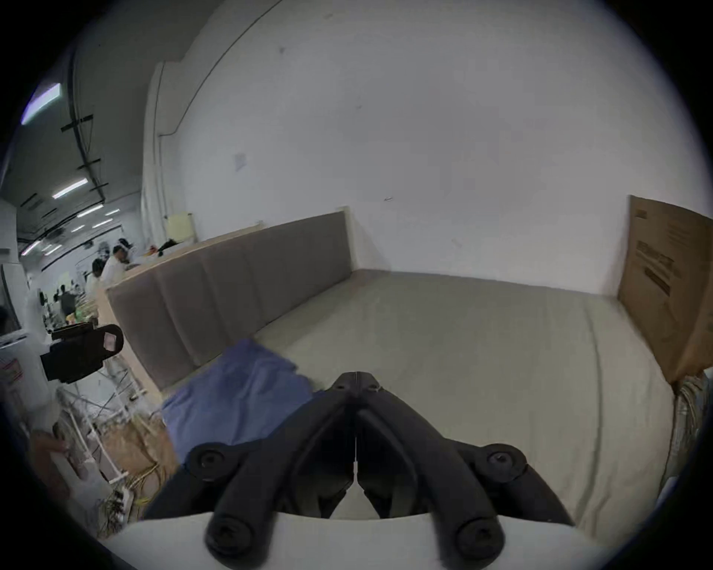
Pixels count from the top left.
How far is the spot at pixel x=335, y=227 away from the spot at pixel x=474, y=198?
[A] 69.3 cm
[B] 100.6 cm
[A] 69.3 cm
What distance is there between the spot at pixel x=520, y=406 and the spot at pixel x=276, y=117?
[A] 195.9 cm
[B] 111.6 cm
[A] 195.9 cm
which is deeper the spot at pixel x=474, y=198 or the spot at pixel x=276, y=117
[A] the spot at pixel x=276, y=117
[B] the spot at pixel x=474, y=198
[A] the spot at pixel x=276, y=117
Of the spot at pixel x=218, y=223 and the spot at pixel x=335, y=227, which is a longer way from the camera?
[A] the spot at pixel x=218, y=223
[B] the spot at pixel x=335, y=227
[A] the spot at pixel x=218, y=223
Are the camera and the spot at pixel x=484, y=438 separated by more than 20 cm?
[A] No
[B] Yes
[B] Yes
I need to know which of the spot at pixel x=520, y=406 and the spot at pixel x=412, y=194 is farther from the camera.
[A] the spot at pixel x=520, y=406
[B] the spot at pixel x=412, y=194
[B] the spot at pixel x=412, y=194
